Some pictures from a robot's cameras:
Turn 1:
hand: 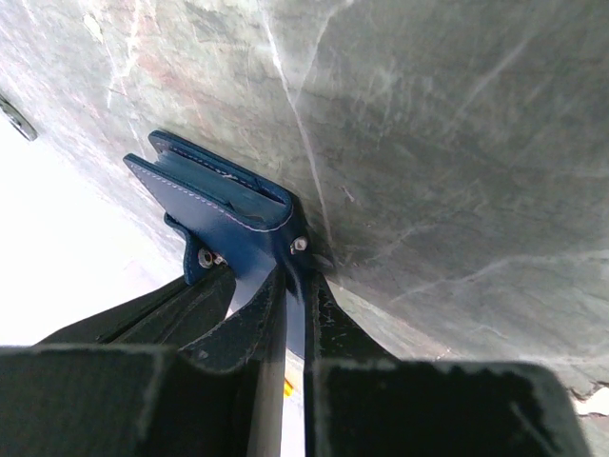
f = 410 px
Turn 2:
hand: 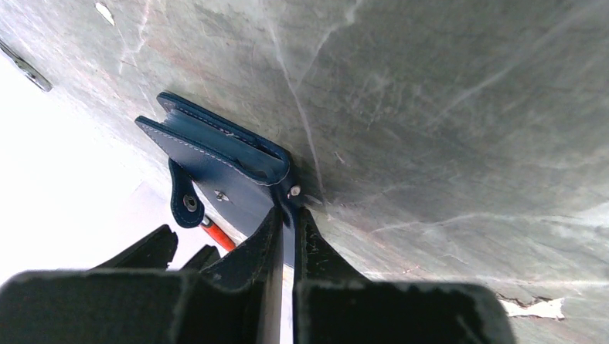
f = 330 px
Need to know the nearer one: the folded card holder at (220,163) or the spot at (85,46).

the folded card holder at (220,163)

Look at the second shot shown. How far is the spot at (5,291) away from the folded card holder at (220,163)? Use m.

0.10 m

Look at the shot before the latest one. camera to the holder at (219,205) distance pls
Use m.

0.13 m

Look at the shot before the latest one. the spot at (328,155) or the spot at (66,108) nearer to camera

the spot at (328,155)

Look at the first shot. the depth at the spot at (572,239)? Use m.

0.07 m

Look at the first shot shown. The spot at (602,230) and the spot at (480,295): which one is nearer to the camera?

the spot at (602,230)

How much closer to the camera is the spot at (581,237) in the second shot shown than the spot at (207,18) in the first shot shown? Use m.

0.02 m

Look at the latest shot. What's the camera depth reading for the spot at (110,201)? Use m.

0.76 m

